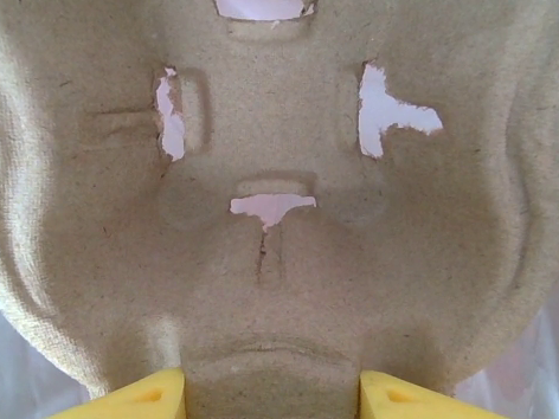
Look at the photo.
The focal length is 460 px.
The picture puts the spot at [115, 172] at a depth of 9.7 cm.
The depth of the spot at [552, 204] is 7.7 cm.
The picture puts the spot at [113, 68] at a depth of 9.5 cm.
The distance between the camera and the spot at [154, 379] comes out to 8.4 cm.
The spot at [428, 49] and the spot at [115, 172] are 6.8 cm apart.
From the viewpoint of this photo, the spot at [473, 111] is 8.2 cm away.
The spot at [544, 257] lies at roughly 8.0 cm from the camera.
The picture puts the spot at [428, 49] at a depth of 9.1 cm.
